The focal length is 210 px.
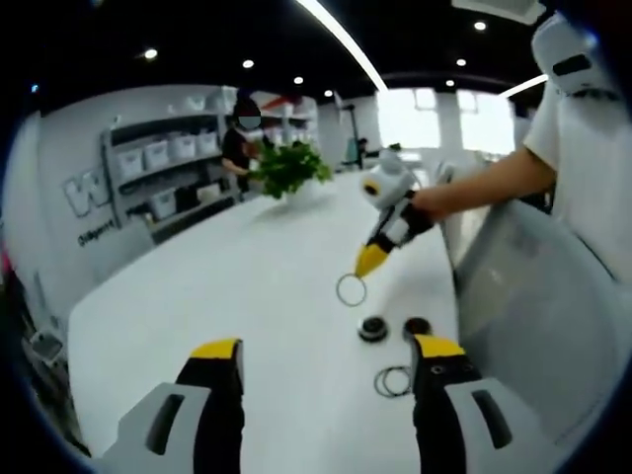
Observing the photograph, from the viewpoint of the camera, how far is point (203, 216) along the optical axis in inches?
97.14

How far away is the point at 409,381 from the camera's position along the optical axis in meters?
0.199

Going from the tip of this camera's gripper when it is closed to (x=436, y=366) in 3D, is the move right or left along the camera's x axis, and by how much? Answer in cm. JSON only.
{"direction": "right", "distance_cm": 4.9}

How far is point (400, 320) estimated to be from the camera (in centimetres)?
29.4

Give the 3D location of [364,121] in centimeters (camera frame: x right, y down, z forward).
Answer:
(103.1, -293.8, 443.9)

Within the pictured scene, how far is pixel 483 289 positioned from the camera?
0.266 meters

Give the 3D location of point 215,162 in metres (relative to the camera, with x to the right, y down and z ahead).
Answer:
(-1.526, -1.149, 2.575)

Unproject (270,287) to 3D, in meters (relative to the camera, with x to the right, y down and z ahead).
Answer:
(-0.110, 0.095, 0.426)

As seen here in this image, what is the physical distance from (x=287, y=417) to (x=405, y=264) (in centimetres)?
36.9

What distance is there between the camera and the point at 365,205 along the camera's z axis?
861mm

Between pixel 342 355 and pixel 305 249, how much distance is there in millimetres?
347

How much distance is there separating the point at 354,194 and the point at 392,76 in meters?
4.373

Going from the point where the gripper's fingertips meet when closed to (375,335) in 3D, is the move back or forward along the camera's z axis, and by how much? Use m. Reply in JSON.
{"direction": "forward", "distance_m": 0.143}

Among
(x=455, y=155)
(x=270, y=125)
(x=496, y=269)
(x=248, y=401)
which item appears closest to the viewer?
(x=248, y=401)

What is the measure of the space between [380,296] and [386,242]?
0.414 ft

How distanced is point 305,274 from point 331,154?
492.0cm

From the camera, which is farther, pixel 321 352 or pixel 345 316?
pixel 345 316

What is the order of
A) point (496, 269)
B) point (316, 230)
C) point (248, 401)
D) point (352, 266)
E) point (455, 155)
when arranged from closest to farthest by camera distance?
point (248, 401) → point (496, 269) → point (352, 266) → point (316, 230) → point (455, 155)

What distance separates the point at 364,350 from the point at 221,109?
2.769 m

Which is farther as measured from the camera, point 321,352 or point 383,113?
point 383,113

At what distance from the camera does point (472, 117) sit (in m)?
3.262

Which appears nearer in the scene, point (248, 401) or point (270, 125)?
point (248, 401)

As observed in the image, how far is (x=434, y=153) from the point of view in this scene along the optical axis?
159.23 inches

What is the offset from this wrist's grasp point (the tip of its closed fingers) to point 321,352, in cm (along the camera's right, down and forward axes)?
(-0.5, 9.5, 15.2)

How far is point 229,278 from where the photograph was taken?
47.9 cm

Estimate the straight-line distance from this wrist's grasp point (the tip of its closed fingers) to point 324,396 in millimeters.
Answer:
152

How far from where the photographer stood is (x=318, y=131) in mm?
4500
